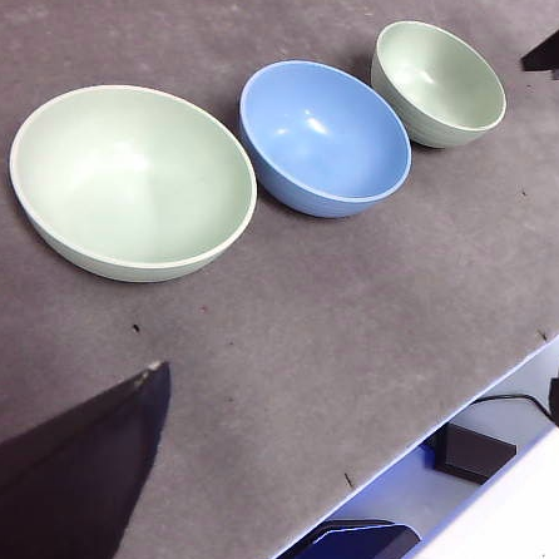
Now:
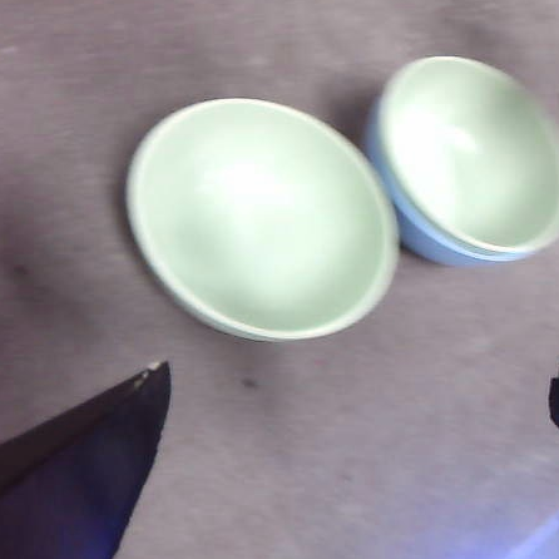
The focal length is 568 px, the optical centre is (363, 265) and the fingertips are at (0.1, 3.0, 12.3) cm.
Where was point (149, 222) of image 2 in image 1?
[29, 192]
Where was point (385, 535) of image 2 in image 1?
[266, 444]
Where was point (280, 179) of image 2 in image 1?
[159, 156]
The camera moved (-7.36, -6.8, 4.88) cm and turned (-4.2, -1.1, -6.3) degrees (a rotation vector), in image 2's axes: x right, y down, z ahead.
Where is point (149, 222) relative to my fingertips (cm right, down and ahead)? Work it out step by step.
Same point in image 1: (29, 192)
Lens distortion: small
With the camera's turn undone = (29, 192) rotated by (4.2, 1.1, 6.3) degrees = (51, 114)
Parallax in y = 114 - 222 = -108 px
Pixels from centre = 114 - 265 = -151 px
Depth = (focal length * move down - pixels from centre * move ahead) / parallax = (568 * (-6.8) - (-151) * 4.88) / (-108) = (-3862.4 - (-736.88)) / (-108) = -3125.52 / (-108) = 28.9 cm
Right of the camera = (x - centre x) * depth / focal length = (149 - 363) * 28.9 / 568 = -10.9 cm
Down from the camera = (y - centre y) * depth / focal length = (222 - 265) * 28.9 / 568 = -2.2 cm
From the fingertips = (right, down, depth) - fingertips = (-10.9, -2.2, 28.9) - (0.1, 3.0, 12.3) = (-11.0, -5.2, 16.6) cm
Between the fingers? no
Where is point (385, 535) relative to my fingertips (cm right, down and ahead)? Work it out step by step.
Same point in image 1: (266, 444)
Lens distortion: small
With the camera's turn undone = (266, 444) rotated by (4.2, 1.1, 6.3) degrees = (263, 388)
Parallax in y = 388 - 535 = -147 px
Pixels from centre = 388 - 265 = 123 px
Depth = (focal length * move down - pixels from centre * move ahead) / parallax = (568 * (-6.8) - 123 * 4.88) / (-147) = (-3862.4 - 600.24) / (-147) = -4462.64 / (-147) = 30.4 cm
Right of the camera = (x - centre x) * depth / focal length = (385 - 363) * 30.4 / 568 = 1.2 cm
Down from the camera = (y - centre y) * depth / focal length = (535 - 265) * 30.4 / 568 = 14.5 cm
From the fingertips = (right, down, depth) - fingertips = (1.2, 14.5, 30.4) - (0.1, 3.0, 12.3) = (1.1, 11.5, 18.1) cm
Between the fingers? no
